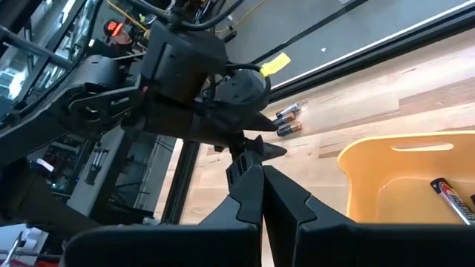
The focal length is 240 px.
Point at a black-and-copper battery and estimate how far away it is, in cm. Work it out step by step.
Location: (292, 128)
Endpoints: (277, 134), (302, 124)
Size in pixels = √((302 − 277)² + (134 − 124)²) = 27 px
Real size ≈ 5.1 cm
Depth = focal length × real size / size in pixels = 240 × 5.1 / 27 = 45.3 cm
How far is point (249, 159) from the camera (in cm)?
28.6
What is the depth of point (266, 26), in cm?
260.1
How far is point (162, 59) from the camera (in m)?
0.231
